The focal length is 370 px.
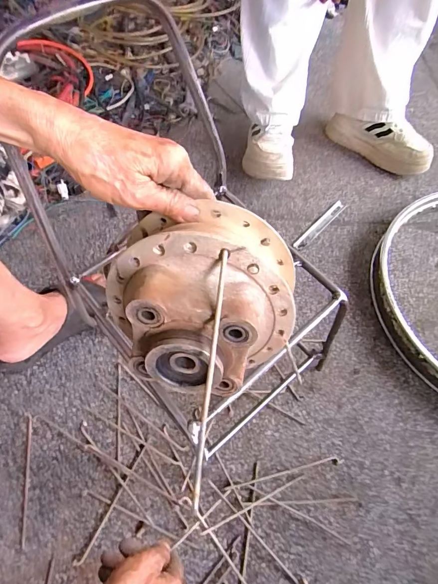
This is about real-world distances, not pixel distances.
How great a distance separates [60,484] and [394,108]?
96.5 cm

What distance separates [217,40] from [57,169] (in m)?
0.643

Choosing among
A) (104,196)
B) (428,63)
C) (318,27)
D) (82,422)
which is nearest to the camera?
(104,196)

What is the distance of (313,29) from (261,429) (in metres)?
0.696

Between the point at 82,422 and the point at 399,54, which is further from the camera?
the point at 399,54

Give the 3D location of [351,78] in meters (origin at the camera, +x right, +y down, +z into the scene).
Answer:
(0.305, -0.492, 0.850)

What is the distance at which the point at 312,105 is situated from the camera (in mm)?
983

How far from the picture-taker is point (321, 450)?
1.810 feet

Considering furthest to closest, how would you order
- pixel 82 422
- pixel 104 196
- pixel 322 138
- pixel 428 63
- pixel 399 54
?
pixel 428 63 > pixel 322 138 > pixel 399 54 > pixel 82 422 > pixel 104 196

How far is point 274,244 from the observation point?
1.039 feet

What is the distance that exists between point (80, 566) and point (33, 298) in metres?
0.350

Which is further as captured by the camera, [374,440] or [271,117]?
[271,117]

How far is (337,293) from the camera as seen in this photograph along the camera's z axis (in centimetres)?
43.7

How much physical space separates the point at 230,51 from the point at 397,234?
72.6cm

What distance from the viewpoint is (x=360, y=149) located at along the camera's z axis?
87.3 centimetres

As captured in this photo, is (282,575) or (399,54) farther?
(399,54)

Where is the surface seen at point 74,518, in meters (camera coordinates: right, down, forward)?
(-0.193, 0.302, 0.493)

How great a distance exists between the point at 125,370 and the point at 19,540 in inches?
9.91

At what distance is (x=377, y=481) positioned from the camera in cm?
53.5

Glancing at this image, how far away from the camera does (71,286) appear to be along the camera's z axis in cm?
44.2

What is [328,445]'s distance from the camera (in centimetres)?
55.6

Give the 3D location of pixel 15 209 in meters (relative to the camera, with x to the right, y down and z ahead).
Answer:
(-0.366, -0.148, 0.664)

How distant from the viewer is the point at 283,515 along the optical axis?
1.659ft
